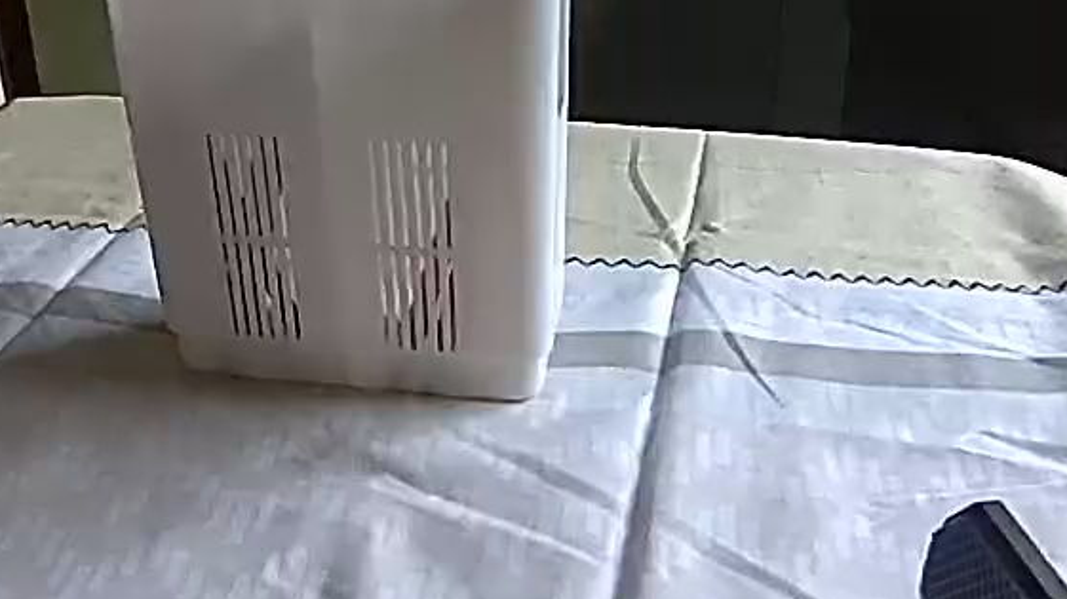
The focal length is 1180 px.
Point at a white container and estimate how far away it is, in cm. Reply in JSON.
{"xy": [352, 122], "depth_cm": 35.1}
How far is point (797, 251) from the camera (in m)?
0.471
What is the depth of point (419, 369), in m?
0.393
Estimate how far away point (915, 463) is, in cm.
34.9
